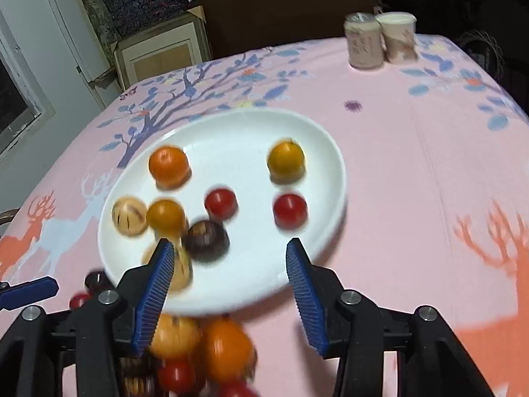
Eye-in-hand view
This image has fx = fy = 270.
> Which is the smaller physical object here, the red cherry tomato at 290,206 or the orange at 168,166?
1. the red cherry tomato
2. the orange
1
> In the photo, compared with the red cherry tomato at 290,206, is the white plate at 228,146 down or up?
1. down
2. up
2
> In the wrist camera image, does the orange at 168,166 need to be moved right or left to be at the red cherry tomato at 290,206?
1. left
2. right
2
